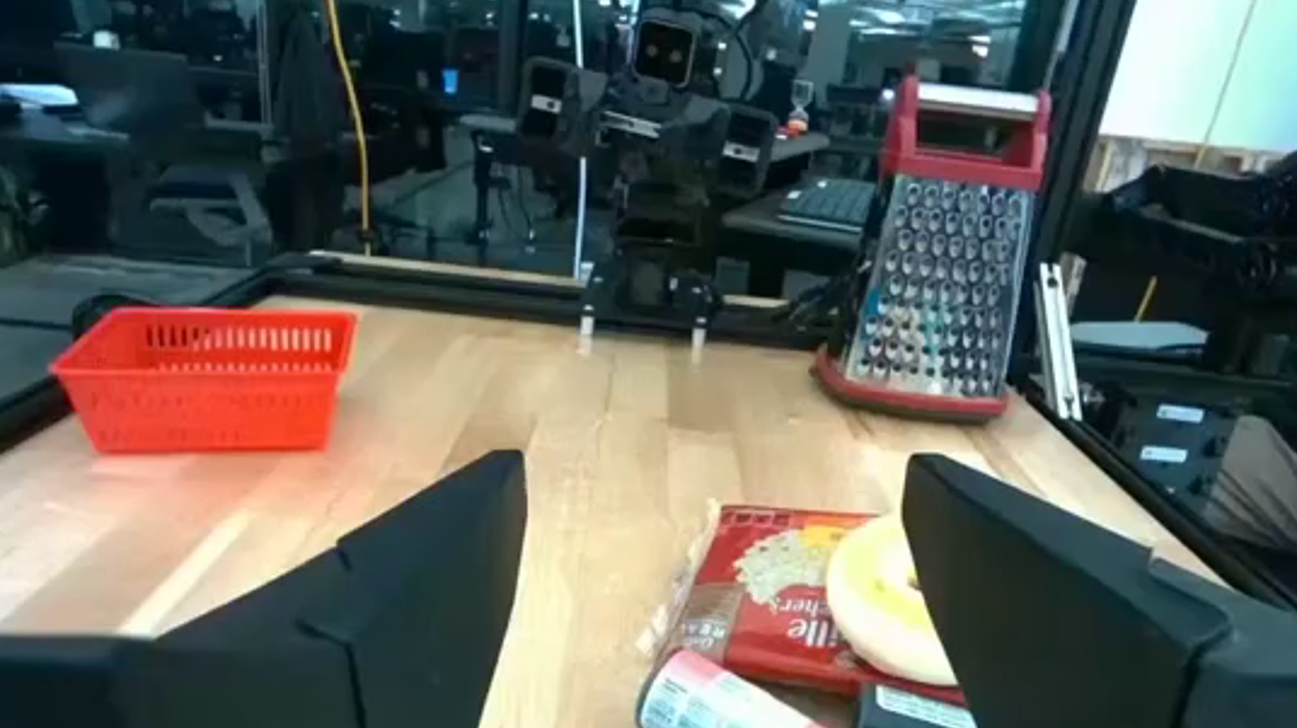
If the true camera distance of the grater were mistakenly recorded as the distance of the red popcorn packet @ (756,620), would the recorded value for the red popcorn packet @ (756,620) be too high or too low? Answer: Too high
Scanning the photo from top to bottom, which of the grater or the red popcorn packet @ (756,620) would you reach last? Answer: The red popcorn packet
Does a leftward nudge carry the grater away from the centre or toward the centre of the image? Answer: Toward the centre
Which is safer from a crop that removes the top part of the photo, the grater or the red popcorn packet @ (756,620)? Answer: The red popcorn packet
If an object sitting exactly at the photo's centre swapped places with the grater, which way would that object move, left or right? Answer: Right
